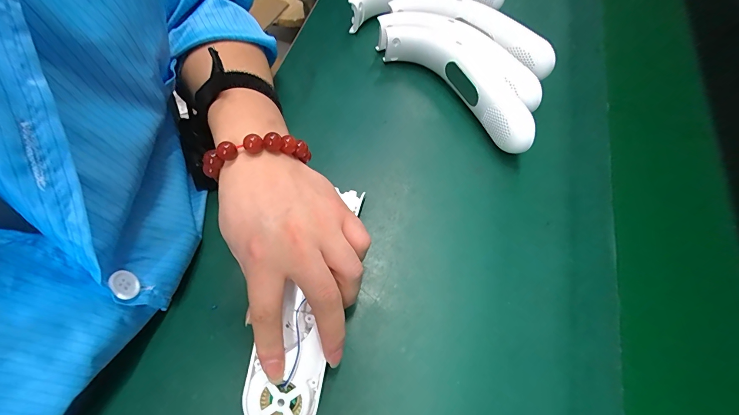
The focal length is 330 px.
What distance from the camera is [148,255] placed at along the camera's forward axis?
23.6 centimetres

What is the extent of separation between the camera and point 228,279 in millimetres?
278

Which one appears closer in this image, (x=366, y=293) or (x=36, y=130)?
(x=36, y=130)

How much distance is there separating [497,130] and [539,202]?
8.7 centimetres

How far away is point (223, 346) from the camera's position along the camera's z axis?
258 millimetres

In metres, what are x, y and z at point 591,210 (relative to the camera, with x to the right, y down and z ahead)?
(0.217, 0.003, 0.318)

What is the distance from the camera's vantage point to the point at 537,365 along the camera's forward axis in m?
0.260

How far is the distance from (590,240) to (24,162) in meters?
0.395

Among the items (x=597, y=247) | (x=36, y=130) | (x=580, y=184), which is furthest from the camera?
(x=580, y=184)

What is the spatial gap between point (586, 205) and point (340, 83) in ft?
0.985

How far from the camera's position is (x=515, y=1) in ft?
1.808

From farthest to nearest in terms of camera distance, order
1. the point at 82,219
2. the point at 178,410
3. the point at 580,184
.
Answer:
the point at 580,184
the point at 178,410
the point at 82,219

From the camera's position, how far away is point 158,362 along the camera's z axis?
251 mm

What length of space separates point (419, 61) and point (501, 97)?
118 millimetres

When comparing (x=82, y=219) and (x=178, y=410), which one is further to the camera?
(x=178, y=410)

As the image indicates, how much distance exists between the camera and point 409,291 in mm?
291

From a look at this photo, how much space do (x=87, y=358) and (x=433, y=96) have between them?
380mm

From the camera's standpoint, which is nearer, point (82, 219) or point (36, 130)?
point (36, 130)

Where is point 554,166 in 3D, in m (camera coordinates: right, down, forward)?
(0.211, -0.046, 0.370)

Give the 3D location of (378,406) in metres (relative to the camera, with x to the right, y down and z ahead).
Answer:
(0.007, 0.150, 0.244)

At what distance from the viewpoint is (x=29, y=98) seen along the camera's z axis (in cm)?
14.0

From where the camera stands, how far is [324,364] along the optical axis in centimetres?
22.9

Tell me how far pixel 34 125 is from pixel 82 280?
0.101 metres
